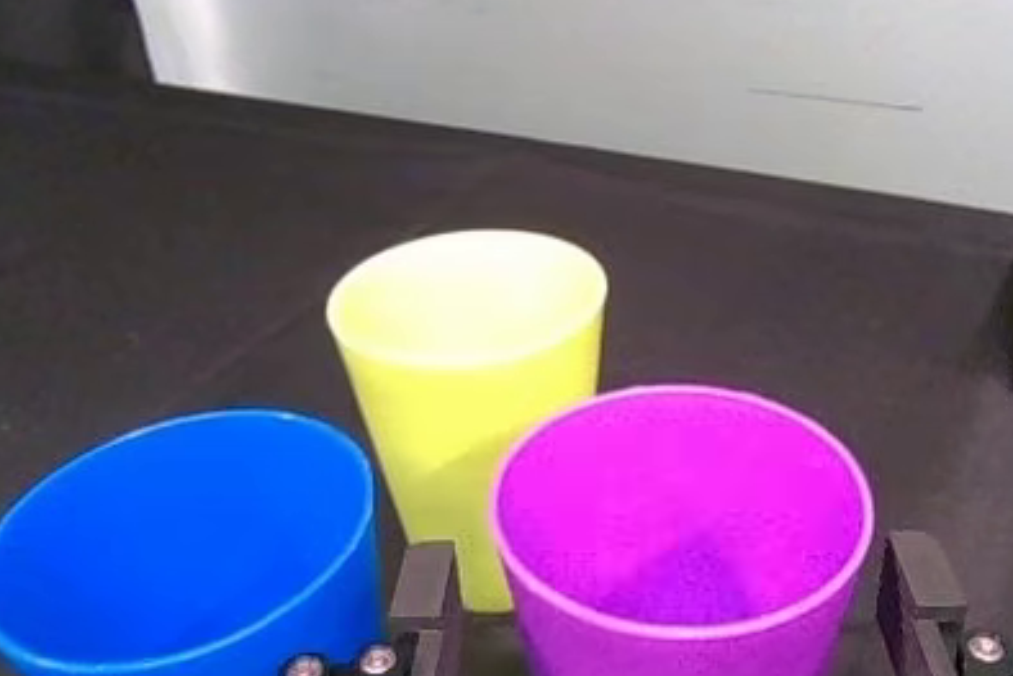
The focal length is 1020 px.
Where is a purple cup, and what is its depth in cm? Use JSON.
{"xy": [685, 525], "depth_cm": 20.8}
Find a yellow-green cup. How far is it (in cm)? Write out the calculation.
Position in the image: (469, 332)
Edges: (466, 232), (466, 605)
Apparent size = 605 - 232 = 373 px
Real size ≈ 9.4 cm
Distance = focal length · real size / apparent size = 1020 · 9.4 / 373 = 25.7 cm
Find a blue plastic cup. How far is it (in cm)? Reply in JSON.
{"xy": [194, 551], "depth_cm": 20.4}
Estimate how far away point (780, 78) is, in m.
0.733
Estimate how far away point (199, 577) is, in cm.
20.7
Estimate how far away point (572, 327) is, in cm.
21.4
